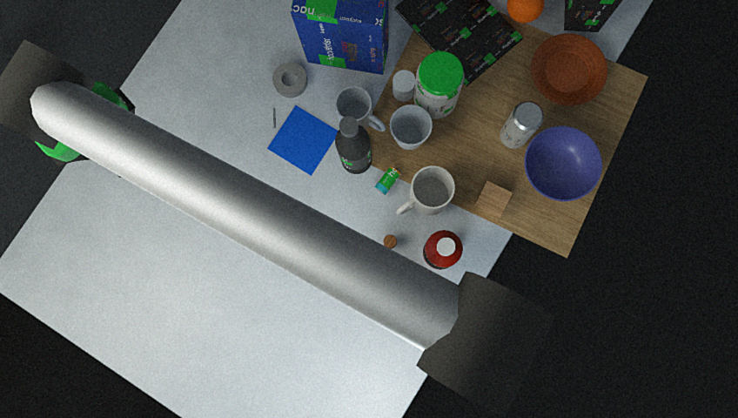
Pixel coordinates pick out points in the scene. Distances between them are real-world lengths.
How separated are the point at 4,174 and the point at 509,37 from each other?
954mm

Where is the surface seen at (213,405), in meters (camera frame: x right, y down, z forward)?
(-0.285, 0.360, 1.122)

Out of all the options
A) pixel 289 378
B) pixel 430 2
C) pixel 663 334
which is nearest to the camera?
pixel 289 378

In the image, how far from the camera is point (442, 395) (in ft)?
6.43

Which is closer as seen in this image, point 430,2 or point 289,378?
point 289,378

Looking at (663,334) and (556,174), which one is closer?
(556,174)

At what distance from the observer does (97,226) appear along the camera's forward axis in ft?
3.87

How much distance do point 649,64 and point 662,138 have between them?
10.32 inches

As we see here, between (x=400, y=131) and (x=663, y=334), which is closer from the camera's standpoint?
(x=400, y=131)

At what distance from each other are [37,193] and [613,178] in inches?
66.73

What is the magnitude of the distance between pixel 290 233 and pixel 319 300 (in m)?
0.66

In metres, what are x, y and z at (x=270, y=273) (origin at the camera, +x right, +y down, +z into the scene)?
(-0.186, 0.121, 1.154)

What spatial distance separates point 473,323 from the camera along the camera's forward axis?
0.44 meters

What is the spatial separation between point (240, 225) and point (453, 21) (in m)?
0.84

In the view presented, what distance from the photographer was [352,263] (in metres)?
0.48

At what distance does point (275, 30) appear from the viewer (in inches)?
48.24

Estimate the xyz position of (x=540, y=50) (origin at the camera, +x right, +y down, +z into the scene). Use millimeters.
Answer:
(330, -307, 1182)

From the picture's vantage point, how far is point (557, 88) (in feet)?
3.88

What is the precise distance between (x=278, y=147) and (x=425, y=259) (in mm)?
356

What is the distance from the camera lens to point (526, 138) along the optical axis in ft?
3.60

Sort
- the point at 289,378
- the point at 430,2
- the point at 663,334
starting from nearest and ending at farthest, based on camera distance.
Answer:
the point at 289,378 < the point at 430,2 < the point at 663,334

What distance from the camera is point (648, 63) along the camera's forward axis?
2.10 metres

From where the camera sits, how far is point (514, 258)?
6.616 ft
